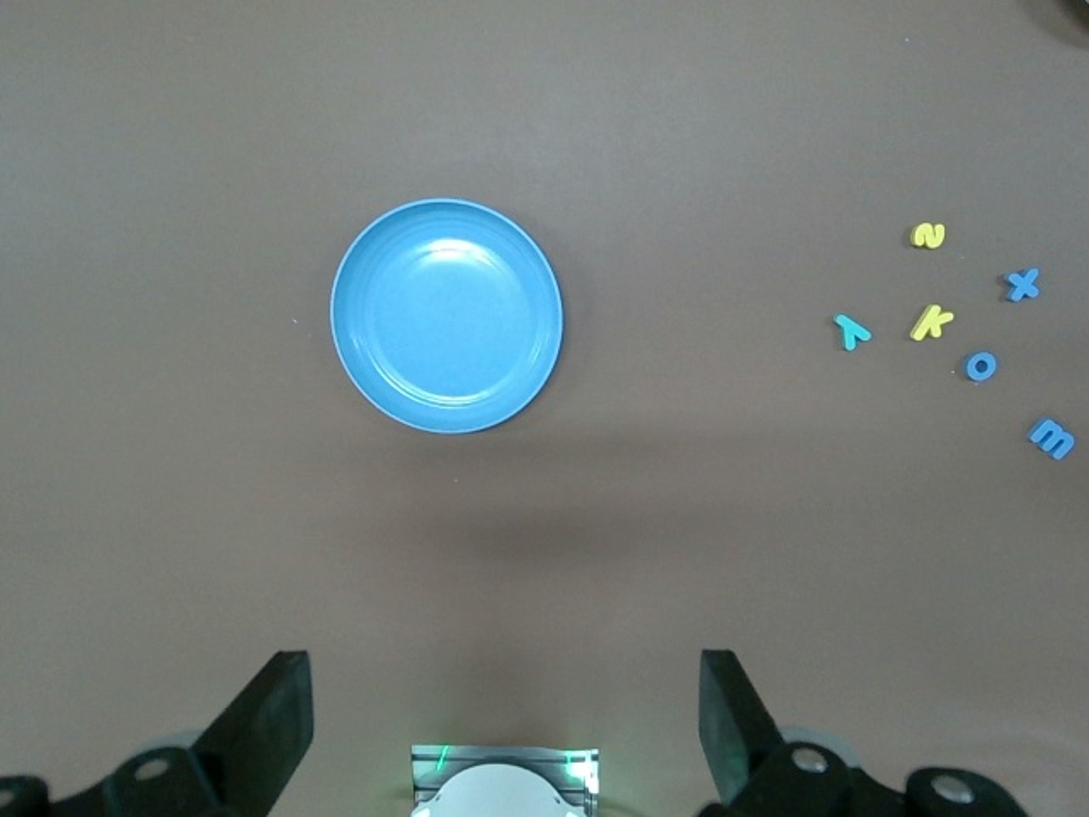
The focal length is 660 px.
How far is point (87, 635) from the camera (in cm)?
65.9
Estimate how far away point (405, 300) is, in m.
0.569
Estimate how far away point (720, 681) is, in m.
0.133
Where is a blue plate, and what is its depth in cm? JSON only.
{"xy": [444, 310], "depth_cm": 57.0}
